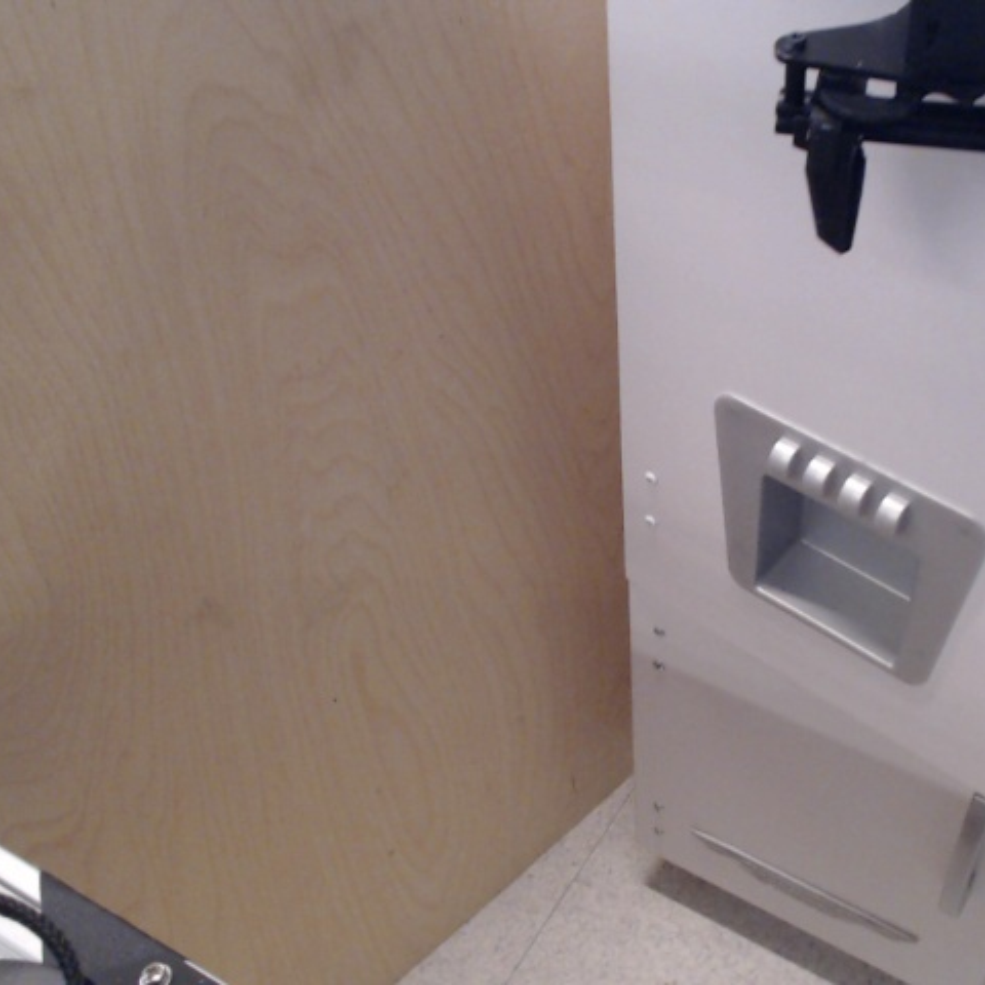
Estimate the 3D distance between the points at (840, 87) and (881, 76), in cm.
1.7
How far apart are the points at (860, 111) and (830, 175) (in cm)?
2.0
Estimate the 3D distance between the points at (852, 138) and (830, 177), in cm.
1.6
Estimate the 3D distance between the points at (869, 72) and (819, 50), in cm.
1.7
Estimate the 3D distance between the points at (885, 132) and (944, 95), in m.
0.027
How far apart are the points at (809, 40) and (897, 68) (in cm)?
2.9
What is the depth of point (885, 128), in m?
0.373
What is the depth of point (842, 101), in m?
0.368
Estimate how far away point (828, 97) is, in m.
0.368
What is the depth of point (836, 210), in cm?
39.0
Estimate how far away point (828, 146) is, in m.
0.371
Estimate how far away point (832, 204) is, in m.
0.388
